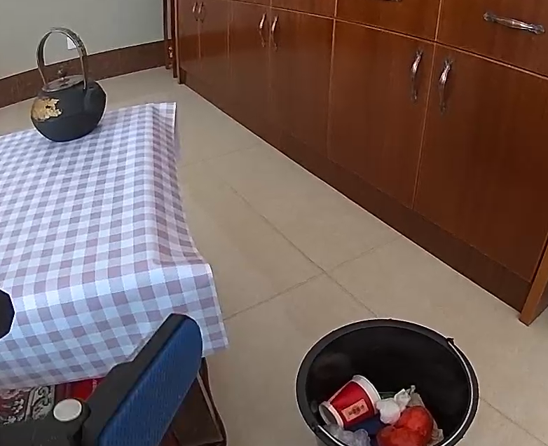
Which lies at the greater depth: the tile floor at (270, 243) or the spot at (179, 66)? Depth comparison of the tile floor at (270, 243) and the spot at (179, 66): the farther is the spot at (179, 66).
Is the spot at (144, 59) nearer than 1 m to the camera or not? no
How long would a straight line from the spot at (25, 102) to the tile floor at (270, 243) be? Measured in 3D, the distance from the spot at (25, 102) to the tile floor at (270, 243) is 2.26 m.
